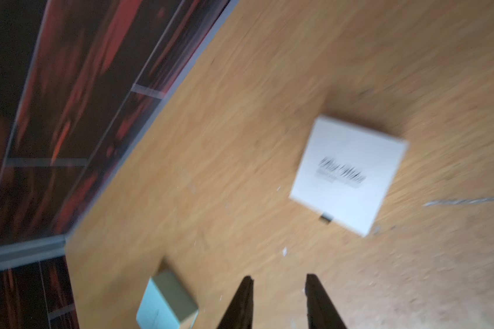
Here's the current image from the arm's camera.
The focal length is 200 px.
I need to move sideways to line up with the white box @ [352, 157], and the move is 64 mm right.
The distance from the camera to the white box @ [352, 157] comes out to 173 mm.
